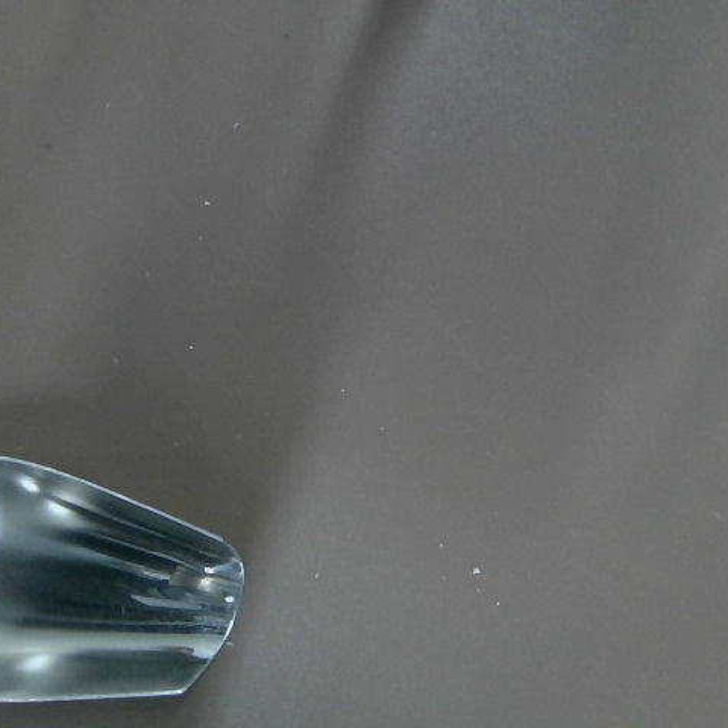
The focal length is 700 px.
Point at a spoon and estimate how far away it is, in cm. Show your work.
Position in the image: (25, 583)
Opposite edges: (56, 472), (56, 699)
Size in the image = 699 - 472 = 227 px
Physical size ~ 9.1 cm
Depth = focal length * physical size / size in the image = 700 * 9.1 / 227 = 28.1 cm
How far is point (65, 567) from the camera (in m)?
0.290
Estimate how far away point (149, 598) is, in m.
0.293
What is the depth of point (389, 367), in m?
0.312
